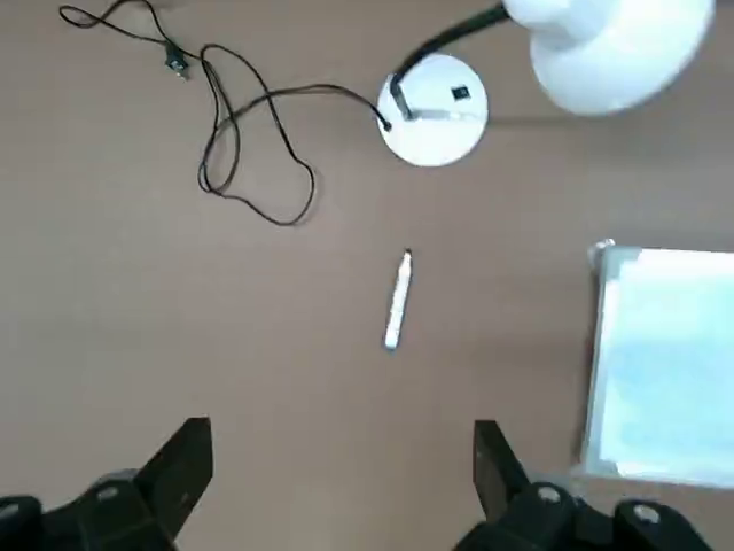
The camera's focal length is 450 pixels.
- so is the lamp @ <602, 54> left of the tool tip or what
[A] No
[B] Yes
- A
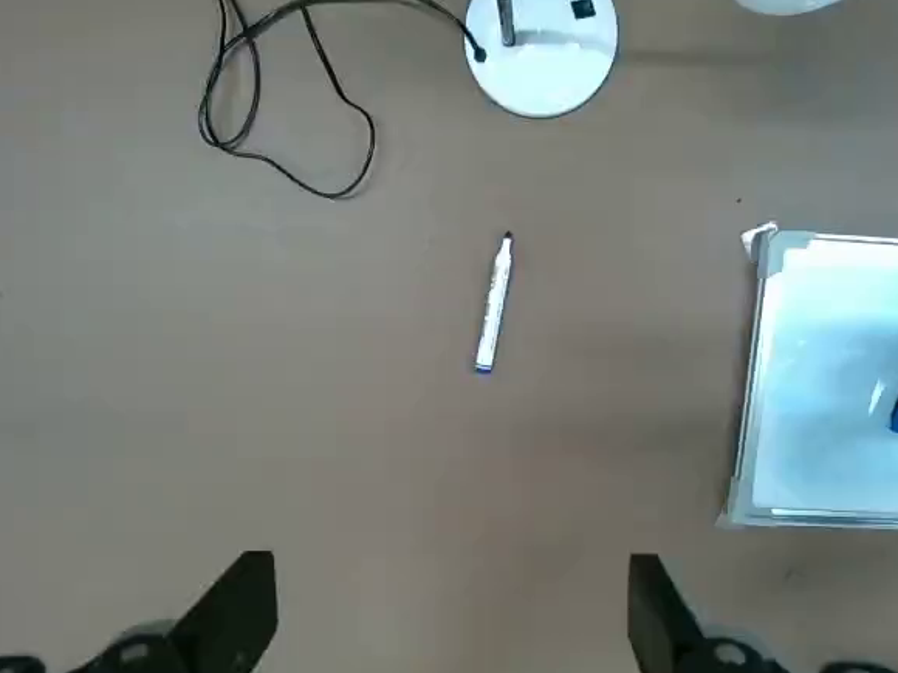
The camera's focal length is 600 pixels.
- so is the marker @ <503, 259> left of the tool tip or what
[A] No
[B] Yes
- A
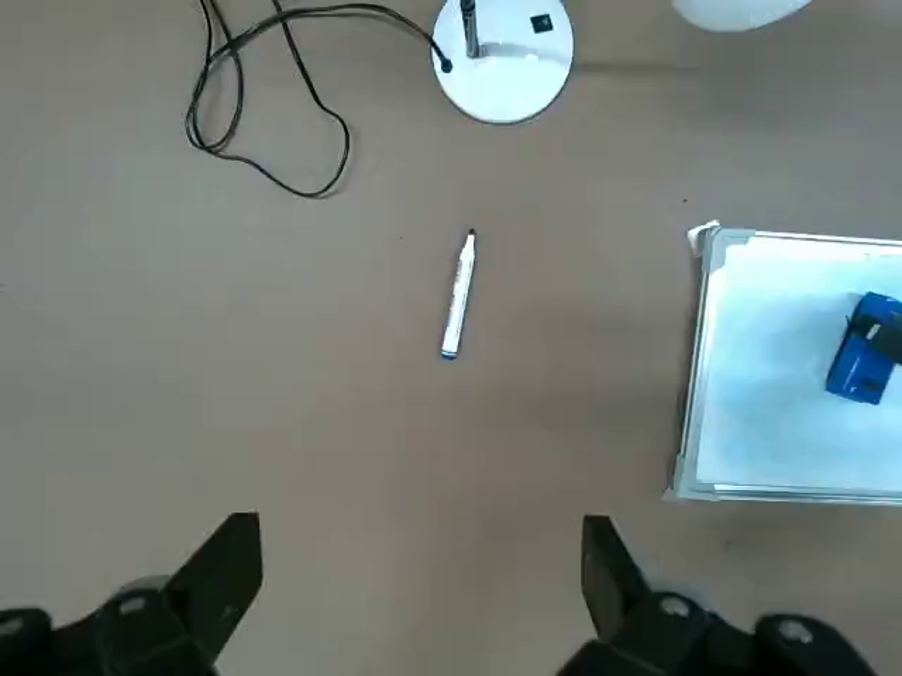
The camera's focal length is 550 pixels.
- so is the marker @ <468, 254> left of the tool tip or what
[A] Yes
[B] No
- B
